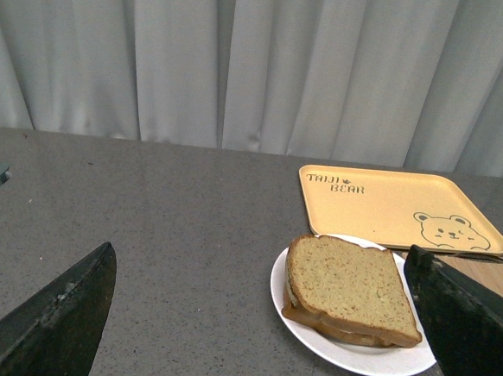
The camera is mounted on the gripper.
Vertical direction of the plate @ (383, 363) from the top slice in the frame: down
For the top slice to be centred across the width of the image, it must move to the left.
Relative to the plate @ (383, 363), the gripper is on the left.
